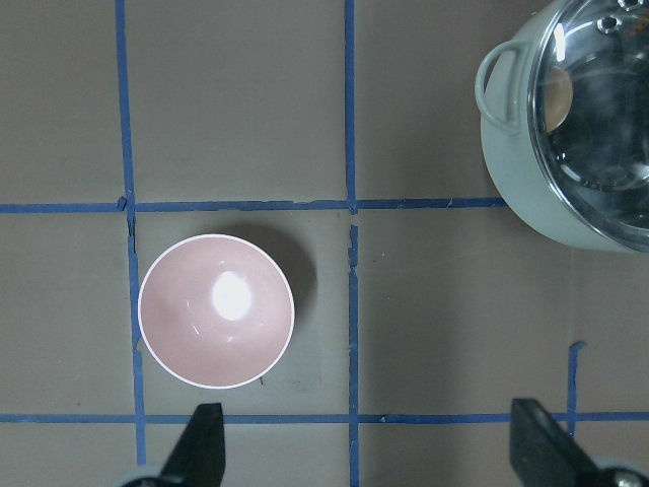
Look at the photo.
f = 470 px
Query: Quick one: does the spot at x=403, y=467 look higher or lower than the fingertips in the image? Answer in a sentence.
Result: In the image, the spot at x=403, y=467 appears lower than the fingertips.
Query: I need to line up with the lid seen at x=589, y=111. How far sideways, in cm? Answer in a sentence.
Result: Compared with the fingertips, the lid seen at x=589, y=111 sits off to the side by 23.3 centimetres to the right.
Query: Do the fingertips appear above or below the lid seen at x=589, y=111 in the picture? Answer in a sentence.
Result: In the picture, the fingertips are below the lid seen at x=589, y=111.
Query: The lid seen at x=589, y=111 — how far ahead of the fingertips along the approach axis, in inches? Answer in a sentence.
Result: In the gripper's forward direction, the gap from the tips to the lid seen at x=589, y=111 measures 11.9 inches.
